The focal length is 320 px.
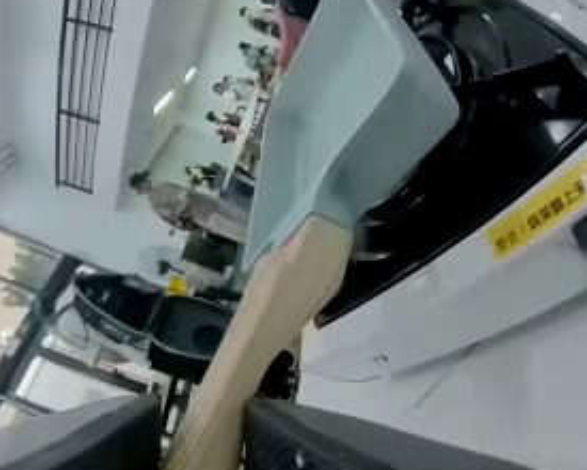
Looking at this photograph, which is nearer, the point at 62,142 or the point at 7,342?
the point at 7,342

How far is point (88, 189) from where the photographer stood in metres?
4.783

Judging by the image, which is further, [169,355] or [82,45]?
[82,45]

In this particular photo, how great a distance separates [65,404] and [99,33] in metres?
4.943

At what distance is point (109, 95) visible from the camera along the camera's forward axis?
12.696ft

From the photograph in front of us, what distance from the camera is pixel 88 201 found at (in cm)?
472.8

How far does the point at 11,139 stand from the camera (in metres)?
4.012

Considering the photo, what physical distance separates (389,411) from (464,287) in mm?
160

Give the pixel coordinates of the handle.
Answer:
(240, 362)

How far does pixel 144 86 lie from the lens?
4.147 m

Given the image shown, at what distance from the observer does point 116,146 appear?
437.2 centimetres

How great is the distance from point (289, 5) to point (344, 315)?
3.934 metres

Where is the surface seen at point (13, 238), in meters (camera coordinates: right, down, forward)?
(-4.327, 0.035, 3.799)

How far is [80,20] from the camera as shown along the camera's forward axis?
3.186 m

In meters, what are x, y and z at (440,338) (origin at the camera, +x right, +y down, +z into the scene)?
(0.087, 0.058, 0.186)

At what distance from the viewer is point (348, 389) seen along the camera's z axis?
1.044 feet

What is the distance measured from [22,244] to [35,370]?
209.2 cm

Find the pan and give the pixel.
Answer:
(344,124)

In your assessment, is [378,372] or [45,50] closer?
[378,372]
